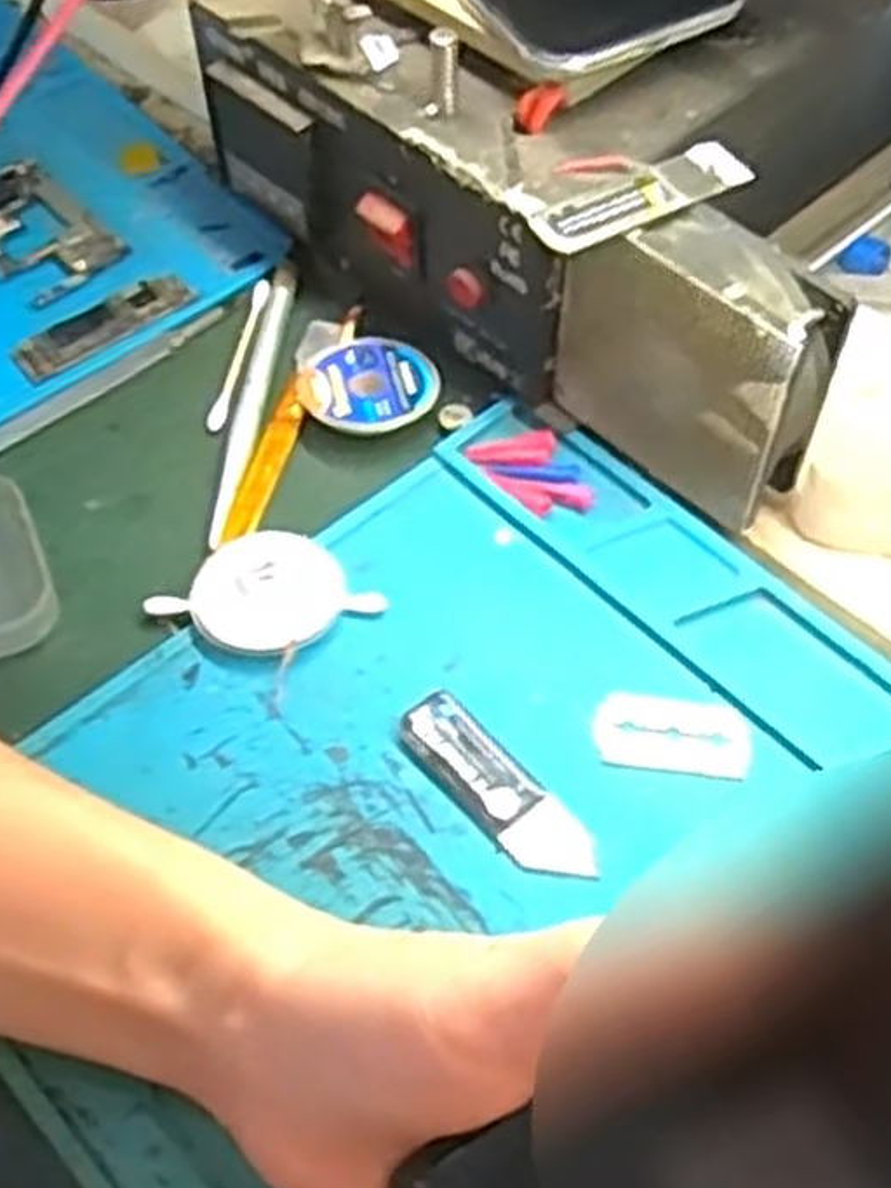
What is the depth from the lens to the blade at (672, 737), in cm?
37.2
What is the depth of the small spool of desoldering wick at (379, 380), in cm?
44.7
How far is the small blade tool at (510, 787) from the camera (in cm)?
36.2
